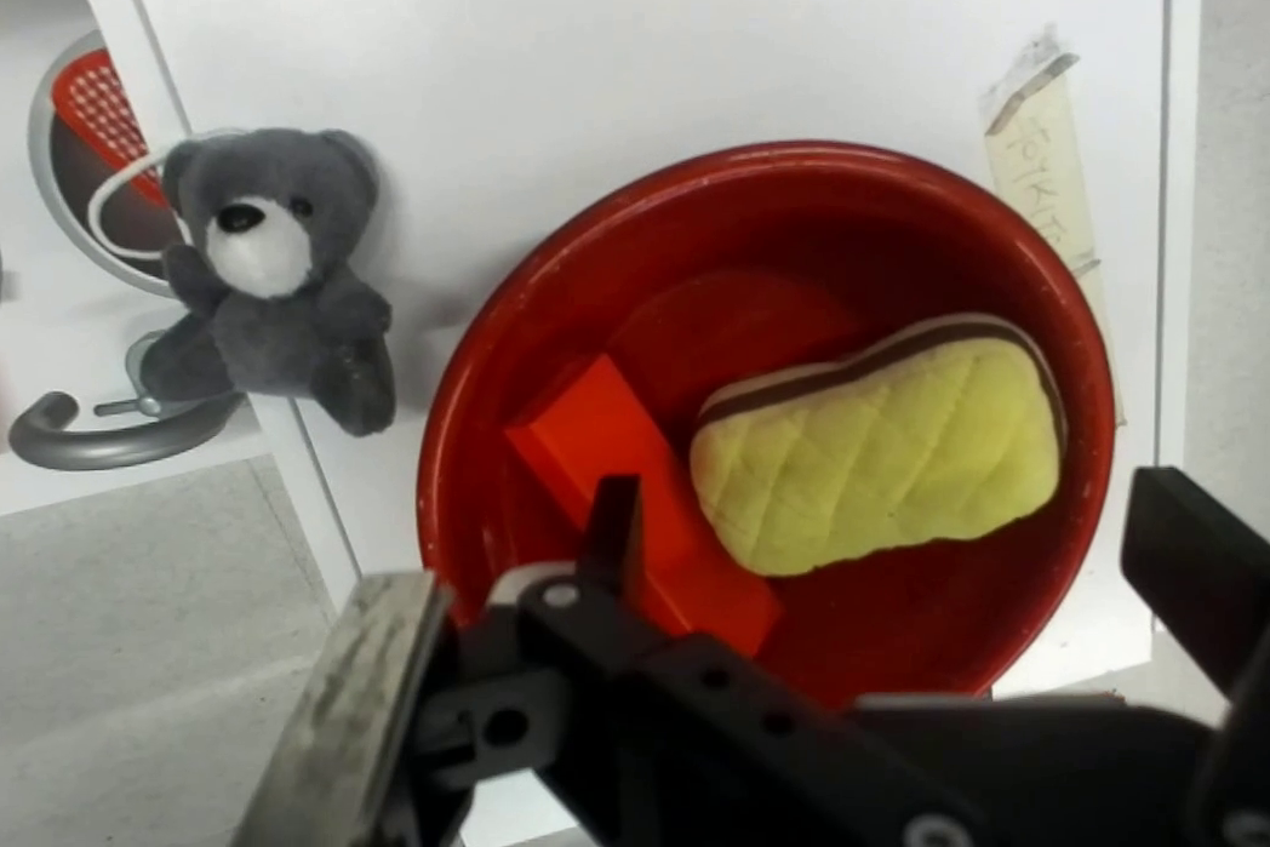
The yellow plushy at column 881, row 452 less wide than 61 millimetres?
Yes.
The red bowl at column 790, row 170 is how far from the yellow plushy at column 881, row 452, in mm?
Roughly 64 millimetres.
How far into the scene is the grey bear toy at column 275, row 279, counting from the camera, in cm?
Looks like 17.5 centimetres.
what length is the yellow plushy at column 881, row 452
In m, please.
I'd guess 0.086 metres.
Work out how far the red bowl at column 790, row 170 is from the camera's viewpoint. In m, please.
It's 0.176 metres away.
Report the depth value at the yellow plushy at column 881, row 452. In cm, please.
It's roughly 19.6 centimetres from the lens.
